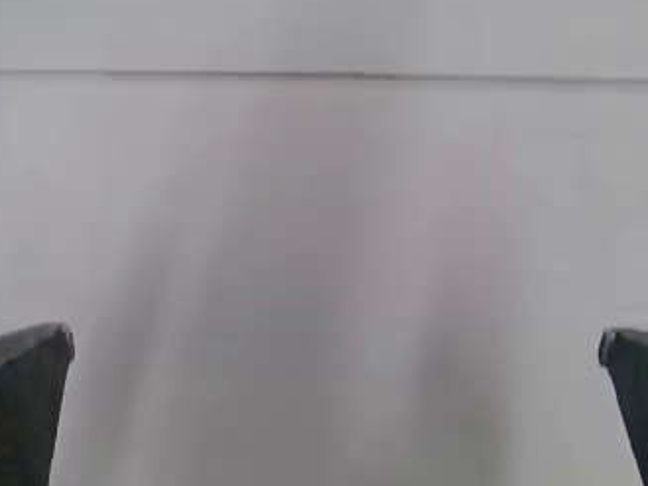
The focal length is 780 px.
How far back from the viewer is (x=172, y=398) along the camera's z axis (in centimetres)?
20.1

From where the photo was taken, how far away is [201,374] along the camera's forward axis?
0.204 metres

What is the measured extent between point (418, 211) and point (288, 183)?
39mm

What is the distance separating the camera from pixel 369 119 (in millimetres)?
243

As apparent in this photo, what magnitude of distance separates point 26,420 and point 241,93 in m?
0.187

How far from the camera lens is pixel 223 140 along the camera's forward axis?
0.245 metres

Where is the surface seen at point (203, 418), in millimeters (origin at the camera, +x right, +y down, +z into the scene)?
(-31, 45, 197)

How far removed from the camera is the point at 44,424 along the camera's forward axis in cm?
8.6

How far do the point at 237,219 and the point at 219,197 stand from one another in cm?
1.0

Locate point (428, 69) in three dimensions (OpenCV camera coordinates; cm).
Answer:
(3.2, -5.3, 25.0)

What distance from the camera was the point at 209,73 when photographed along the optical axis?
0.261m

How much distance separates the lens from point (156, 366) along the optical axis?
0.206m

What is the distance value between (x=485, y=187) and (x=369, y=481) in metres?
0.089

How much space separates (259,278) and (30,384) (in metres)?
0.137

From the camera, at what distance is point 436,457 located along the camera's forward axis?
18.5 centimetres

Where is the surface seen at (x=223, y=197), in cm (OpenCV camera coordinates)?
(-3.0, -1.4, 23.4)

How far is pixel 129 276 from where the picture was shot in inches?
8.79
